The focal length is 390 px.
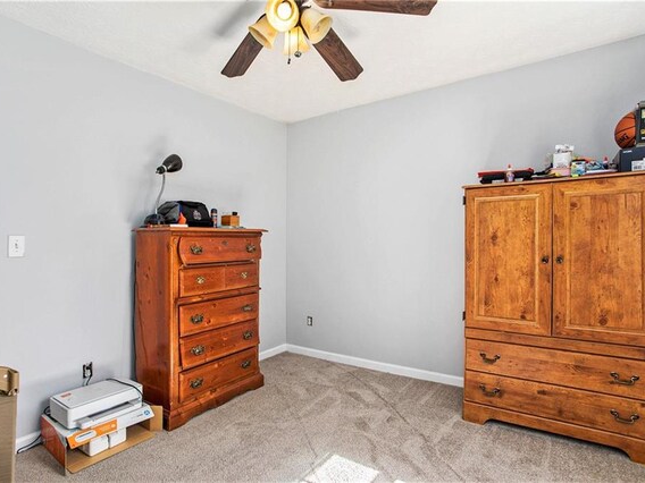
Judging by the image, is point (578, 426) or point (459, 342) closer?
point (578, 426)

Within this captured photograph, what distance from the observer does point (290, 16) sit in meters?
1.87

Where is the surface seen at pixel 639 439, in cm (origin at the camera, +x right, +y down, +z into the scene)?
(169, 106, 207)

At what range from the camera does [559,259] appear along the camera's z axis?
2304 mm

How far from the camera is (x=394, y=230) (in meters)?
3.50

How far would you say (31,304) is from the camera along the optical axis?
2.28 metres

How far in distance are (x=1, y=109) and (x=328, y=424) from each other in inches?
107

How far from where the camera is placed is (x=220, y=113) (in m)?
3.46

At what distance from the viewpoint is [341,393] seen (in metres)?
3.01

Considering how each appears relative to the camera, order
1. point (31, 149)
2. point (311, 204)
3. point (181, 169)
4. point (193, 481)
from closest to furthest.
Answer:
point (193, 481) < point (31, 149) < point (181, 169) < point (311, 204)

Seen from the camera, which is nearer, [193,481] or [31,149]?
[193,481]

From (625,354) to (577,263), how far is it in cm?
54

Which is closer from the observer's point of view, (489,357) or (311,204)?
(489,357)

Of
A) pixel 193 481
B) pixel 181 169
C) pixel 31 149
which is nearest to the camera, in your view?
pixel 193 481

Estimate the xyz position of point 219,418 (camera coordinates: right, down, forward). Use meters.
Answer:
(-0.69, 1.19, 2.58)

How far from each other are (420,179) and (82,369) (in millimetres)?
2913

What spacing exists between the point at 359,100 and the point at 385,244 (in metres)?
1.35

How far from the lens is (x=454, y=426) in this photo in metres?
2.48

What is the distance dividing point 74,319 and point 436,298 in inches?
106

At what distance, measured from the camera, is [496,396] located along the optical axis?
2473mm

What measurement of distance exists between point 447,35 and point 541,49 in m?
0.74

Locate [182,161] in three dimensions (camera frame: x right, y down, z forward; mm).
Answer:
(-1120, -639, 3066)

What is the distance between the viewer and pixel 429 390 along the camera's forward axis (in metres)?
3.07
